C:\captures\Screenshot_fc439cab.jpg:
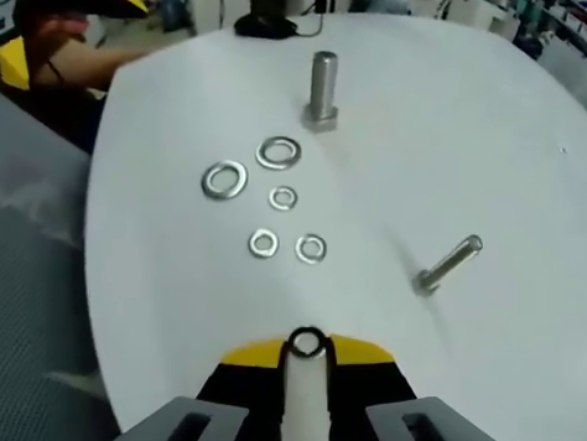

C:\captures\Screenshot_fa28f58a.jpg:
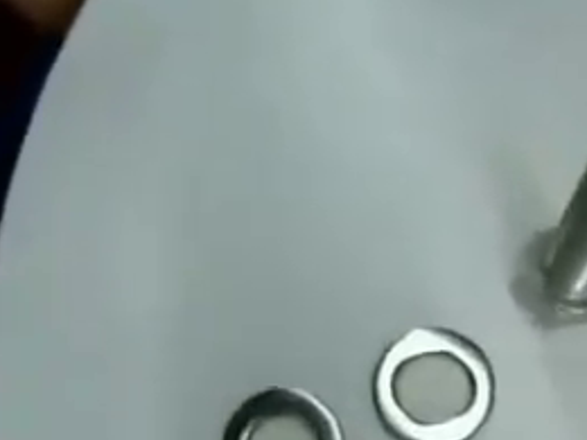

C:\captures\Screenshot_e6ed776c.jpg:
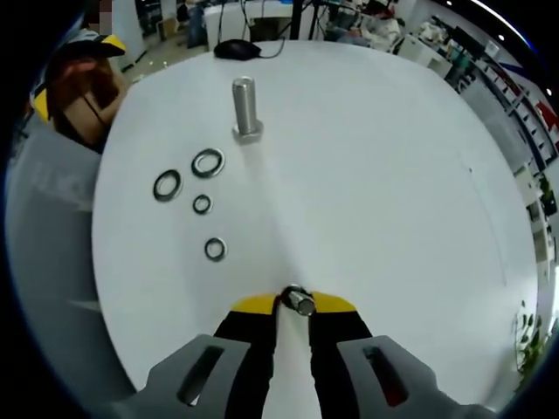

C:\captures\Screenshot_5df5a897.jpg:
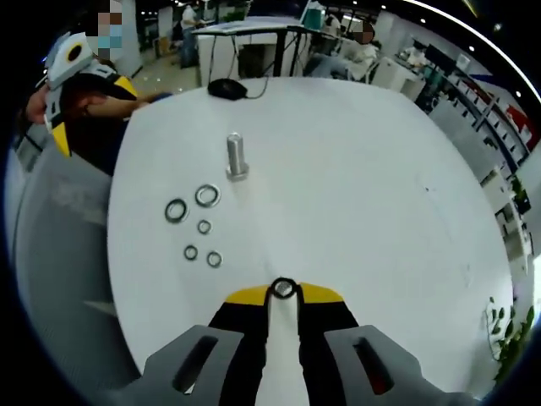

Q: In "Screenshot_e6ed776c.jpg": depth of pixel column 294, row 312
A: 128 millimetres
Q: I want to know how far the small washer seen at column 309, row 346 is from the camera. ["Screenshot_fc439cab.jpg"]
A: 133 millimetres
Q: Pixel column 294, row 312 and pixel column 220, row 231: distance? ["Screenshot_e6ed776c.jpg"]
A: 88 millimetres
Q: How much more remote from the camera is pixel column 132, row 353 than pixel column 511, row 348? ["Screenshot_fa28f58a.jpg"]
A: 28 millimetres
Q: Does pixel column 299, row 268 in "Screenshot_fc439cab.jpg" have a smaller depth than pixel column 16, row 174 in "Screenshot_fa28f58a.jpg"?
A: yes
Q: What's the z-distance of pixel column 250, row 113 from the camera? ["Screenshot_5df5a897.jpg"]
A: 330 millimetres
